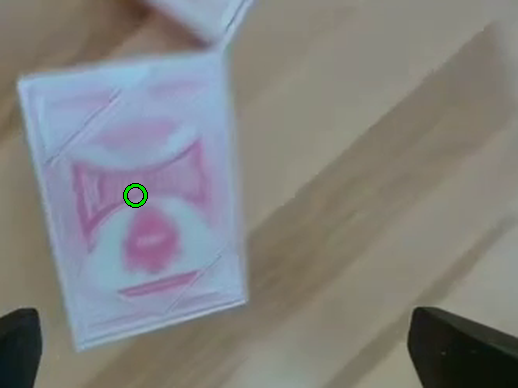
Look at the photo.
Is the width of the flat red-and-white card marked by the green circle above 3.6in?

no

